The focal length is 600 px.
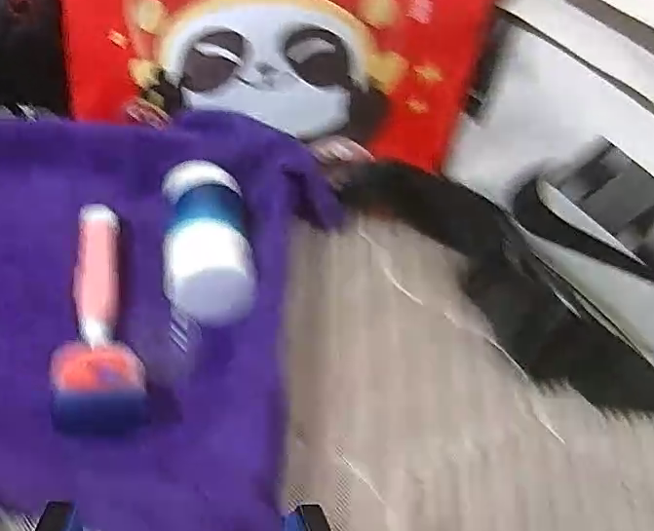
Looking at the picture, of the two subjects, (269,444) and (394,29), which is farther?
(394,29)

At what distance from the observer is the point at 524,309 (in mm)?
279

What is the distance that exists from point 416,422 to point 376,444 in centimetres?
2.3

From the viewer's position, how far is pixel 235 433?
0.188m

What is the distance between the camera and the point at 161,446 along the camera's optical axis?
8.26 inches

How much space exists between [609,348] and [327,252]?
0.154 meters

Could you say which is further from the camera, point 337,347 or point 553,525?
point 337,347

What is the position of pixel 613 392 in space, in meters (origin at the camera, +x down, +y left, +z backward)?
(0.056, -0.149, -0.277)

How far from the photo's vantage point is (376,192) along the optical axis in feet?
1.116

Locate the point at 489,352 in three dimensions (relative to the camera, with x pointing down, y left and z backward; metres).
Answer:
(0.040, -0.083, -0.291)

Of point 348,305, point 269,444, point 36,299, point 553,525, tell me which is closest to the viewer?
point 269,444

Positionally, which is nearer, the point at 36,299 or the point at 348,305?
the point at 36,299

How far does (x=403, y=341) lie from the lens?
0.930ft

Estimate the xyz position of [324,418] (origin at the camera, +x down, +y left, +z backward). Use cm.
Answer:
(6.2, 0.0, -24.2)

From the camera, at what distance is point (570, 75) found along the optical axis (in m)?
0.289

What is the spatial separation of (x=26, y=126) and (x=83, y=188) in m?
0.051

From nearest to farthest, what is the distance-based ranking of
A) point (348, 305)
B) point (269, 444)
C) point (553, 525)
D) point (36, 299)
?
point (269, 444) → point (553, 525) → point (36, 299) → point (348, 305)

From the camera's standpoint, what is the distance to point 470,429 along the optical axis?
25.3 centimetres

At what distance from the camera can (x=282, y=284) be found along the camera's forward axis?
9.57 inches

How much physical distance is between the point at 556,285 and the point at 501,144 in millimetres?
97

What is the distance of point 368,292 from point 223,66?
0.471ft

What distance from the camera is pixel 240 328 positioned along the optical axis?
253 millimetres

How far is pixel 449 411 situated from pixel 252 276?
105mm
